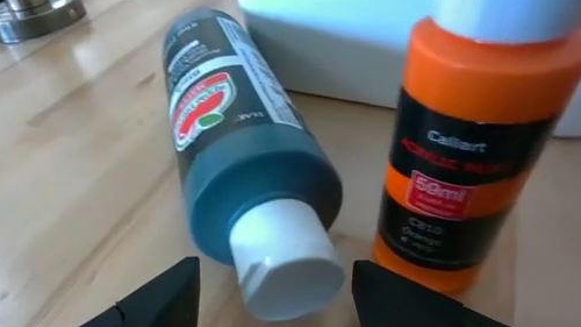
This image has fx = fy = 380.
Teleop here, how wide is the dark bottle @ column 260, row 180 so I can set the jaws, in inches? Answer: 1.6 in
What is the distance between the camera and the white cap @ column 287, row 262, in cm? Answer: 8.8 cm
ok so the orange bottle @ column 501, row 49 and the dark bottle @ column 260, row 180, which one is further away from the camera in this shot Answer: the dark bottle
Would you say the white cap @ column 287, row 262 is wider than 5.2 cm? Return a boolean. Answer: false
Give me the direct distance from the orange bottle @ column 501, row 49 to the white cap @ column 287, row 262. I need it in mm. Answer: 59 mm
